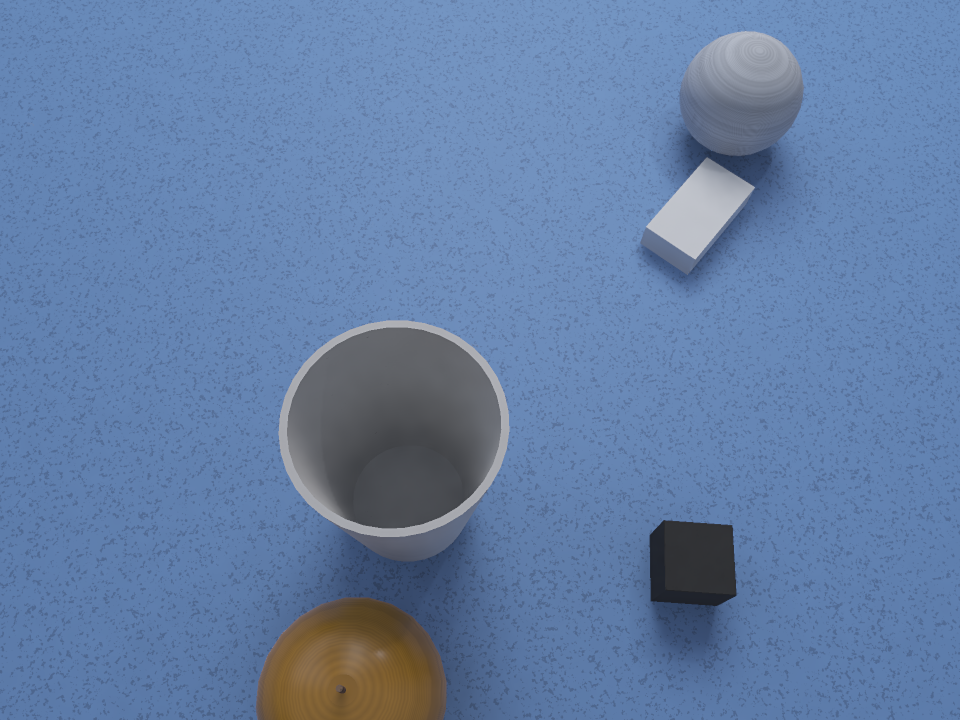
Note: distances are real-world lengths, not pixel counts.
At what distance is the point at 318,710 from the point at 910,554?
285 millimetres

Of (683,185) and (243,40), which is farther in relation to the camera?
(243,40)

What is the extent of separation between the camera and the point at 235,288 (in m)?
0.456

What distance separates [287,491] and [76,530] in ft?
0.325

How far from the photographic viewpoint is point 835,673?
1.257ft

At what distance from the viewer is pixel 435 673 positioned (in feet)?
1.085

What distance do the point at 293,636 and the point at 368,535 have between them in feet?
0.213

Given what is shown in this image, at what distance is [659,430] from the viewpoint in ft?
1.407

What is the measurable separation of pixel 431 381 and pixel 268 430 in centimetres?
10.9

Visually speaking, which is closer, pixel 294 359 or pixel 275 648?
pixel 275 648

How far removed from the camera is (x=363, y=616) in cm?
33.0

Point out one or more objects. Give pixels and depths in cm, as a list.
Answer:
- block [696, 215]: 46.3 cm
- cup [395, 435]: 40.7 cm

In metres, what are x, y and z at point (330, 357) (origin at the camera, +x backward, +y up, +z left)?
(-0.327, 0.001, 0.058)

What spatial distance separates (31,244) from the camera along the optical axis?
463mm

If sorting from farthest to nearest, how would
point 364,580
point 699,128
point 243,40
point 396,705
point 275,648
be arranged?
point 243,40 > point 699,128 > point 364,580 > point 275,648 > point 396,705

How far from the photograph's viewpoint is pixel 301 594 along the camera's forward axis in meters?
0.391

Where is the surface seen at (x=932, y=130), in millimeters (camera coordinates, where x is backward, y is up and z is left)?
(-513, 139, -274)

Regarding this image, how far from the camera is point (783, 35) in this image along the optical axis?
0.542 metres
